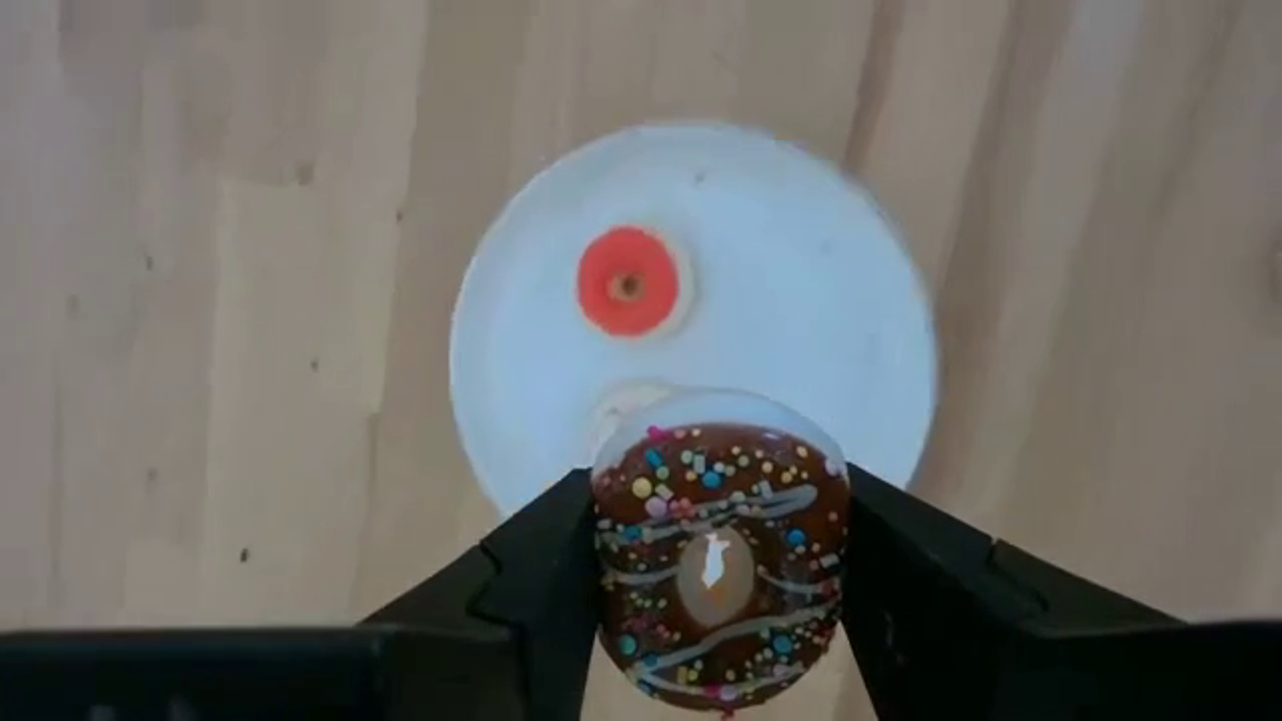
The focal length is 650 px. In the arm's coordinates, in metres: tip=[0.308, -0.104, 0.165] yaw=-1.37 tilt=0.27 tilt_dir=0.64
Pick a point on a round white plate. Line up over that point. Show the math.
Round white plate: at (842, 301)
Spot straight below the gripper: (706, 479)
Offset right in the image ≈ 0.050 m
Offset up in the image ≈ 0.028 m
Image right, in the arm's axes = (cos(yaw), sin(yaw)) = (cos(-1.37), sin(-1.37)) = (0.199, -0.980)
Image up, in the arm's axes = (-sin(yaw), cos(yaw)) = (0.980, 0.199)
Move = offset right * image right + offset up * image up = 0.050 * (0.199, -0.980) + 0.028 * (0.980, 0.199) = (0.037, -0.043) m
New position = tip + move = (0.308, -0.104) + (0.037, -0.043) = (0.345, -0.147) m
Distance to move = sqrt(0.037^2 + (-0.043)^2) = 0.057 m
Lined up before moving (within 0.02 m)? 0.057 >= 0.02, so no
